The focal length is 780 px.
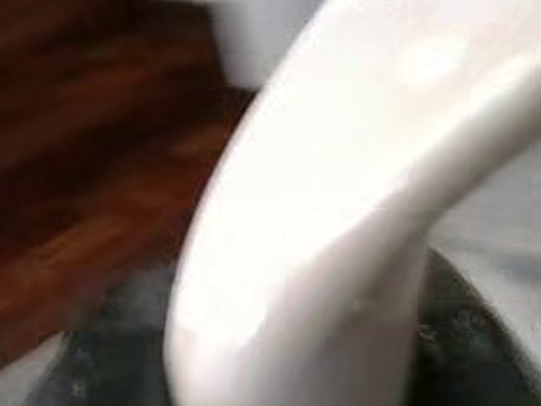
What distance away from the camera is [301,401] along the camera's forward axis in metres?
0.058

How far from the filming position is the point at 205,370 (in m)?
0.059

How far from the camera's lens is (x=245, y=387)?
5.7 cm

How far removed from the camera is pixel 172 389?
0.063 meters

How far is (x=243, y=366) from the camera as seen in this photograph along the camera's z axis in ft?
0.187
